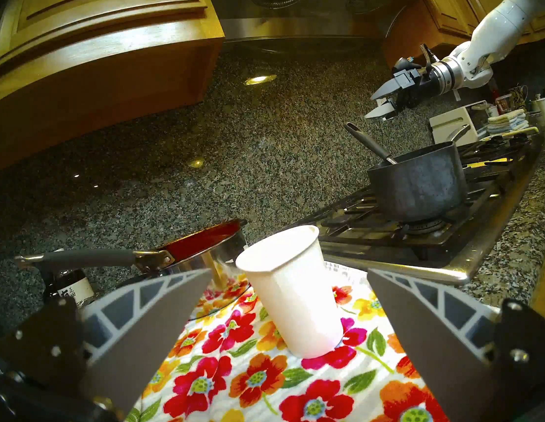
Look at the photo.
The white paper cup at (292, 289) appears at a camera distance of 19 cm.
From the camera, the spot at (362, 51) is more distant than the spot at (193, 145) by 29 cm.
The white paper cup at (292, 289) and the spot at (362, 51) sit about 115 cm from each other.
From the camera's viewpoint, the closer of the spot at (102, 123) and the spot at (178, 359) is the spot at (178, 359).
Between the spot at (334, 172) and the spot at (87, 154), the one lying at greater depth is the spot at (334, 172).
The spot at (361, 407) lies at a distance from the spot at (178, 359) of about 23 cm.
